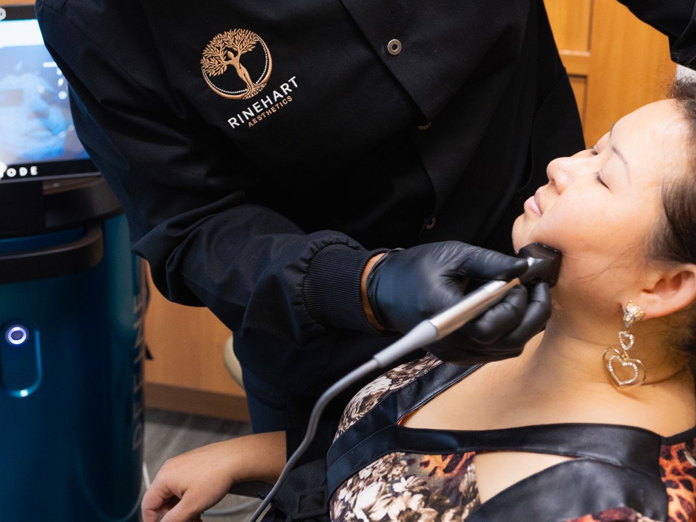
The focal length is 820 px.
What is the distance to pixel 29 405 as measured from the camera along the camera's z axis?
1484mm

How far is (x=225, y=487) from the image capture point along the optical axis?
1152mm

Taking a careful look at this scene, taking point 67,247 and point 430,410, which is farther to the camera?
point 67,247

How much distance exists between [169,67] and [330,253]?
0.33 meters

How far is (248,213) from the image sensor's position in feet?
3.52

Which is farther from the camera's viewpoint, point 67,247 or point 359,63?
point 67,247

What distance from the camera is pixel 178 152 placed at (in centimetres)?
105

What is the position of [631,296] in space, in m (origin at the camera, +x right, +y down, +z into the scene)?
(0.31, 0.04, 0.88)

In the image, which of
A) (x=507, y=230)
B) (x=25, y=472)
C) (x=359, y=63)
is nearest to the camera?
(x=359, y=63)

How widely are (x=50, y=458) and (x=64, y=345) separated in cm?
21

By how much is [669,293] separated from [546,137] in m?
0.46

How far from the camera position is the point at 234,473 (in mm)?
1159

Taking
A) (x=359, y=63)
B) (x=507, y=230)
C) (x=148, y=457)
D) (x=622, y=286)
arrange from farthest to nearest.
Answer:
(x=148, y=457) > (x=507, y=230) > (x=359, y=63) > (x=622, y=286)

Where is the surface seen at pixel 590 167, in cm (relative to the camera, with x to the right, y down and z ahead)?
(28, -11, 91)

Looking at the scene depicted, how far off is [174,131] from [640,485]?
27.3 inches

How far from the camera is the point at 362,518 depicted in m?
0.92

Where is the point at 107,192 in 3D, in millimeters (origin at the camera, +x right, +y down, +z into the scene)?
(-433, -124, 1498)

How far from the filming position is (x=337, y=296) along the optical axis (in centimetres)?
89

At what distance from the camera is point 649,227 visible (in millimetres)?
851

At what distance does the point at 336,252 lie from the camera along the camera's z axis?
0.92 m

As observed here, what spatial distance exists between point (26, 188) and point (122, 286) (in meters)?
0.28

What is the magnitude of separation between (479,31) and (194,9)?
0.36 metres

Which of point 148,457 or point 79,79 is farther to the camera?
point 148,457
